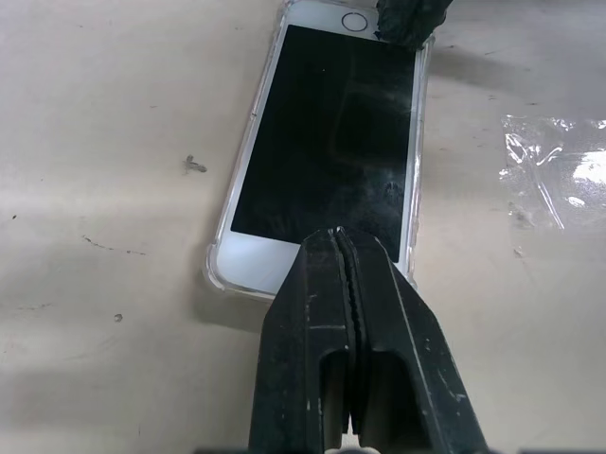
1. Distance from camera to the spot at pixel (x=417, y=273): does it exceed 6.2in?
no
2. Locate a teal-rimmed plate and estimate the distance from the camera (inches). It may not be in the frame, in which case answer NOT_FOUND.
NOT_FOUND
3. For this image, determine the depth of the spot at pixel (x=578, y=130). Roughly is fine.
5in
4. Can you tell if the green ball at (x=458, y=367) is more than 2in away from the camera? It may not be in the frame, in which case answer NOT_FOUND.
NOT_FOUND
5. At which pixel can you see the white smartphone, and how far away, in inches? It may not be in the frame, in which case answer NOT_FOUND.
(x=328, y=150), 5in
